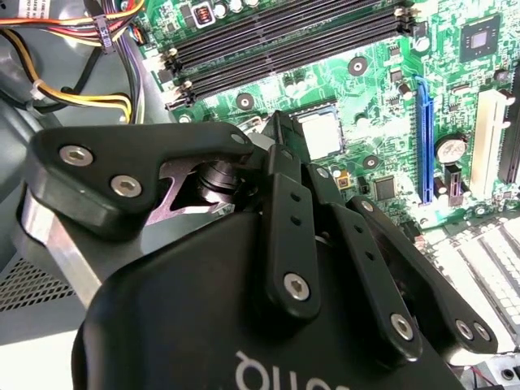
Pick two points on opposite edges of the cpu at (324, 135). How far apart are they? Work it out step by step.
Physical size: about 3.5 cm
Opposite edges: (315, 108), (330, 153)
Size in pixels = sqrt((330 - 315)^2 + (153 - 108)^2) = 47 px
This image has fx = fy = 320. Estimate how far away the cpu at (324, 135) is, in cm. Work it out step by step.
Distance from the camera = focal length * physical size / size in pixels = 320 * 3.5 / 47 = 23.8 cm
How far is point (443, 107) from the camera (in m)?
0.22
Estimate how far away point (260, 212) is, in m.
0.10
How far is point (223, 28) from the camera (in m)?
0.18
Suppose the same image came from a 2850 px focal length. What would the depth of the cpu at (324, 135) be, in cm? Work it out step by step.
Distance from the camera = focal length * physical size / size in pixels = 2850 * 3.5 / 47 = 212.2 cm
